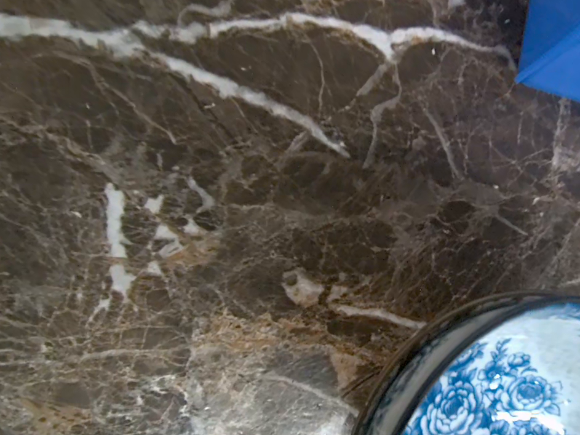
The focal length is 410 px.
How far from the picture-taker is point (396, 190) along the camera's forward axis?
17.3 cm

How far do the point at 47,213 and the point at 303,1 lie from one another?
124 millimetres

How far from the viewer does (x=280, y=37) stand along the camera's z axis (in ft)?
0.585

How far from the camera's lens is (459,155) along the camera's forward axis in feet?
0.566

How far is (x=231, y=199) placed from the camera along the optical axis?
0.581 feet

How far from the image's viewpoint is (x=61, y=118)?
182 millimetres

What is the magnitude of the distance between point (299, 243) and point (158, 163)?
2.37 inches

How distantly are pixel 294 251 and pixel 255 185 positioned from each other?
29 mm

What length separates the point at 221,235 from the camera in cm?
17.7

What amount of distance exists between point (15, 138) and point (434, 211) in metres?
0.161

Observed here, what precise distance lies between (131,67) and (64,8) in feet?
0.094

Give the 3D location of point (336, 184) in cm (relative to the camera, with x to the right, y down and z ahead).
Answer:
(2.1, -1.2, 17.5)

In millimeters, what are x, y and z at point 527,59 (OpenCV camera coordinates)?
(99, -62, 160)

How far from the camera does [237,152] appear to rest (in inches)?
6.99

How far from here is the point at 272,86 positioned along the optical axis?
0.178 m

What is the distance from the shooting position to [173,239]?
0.178 m

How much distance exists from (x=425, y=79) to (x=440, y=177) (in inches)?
1.57

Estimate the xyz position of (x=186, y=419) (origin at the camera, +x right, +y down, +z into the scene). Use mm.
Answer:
(-39, 76, 175)
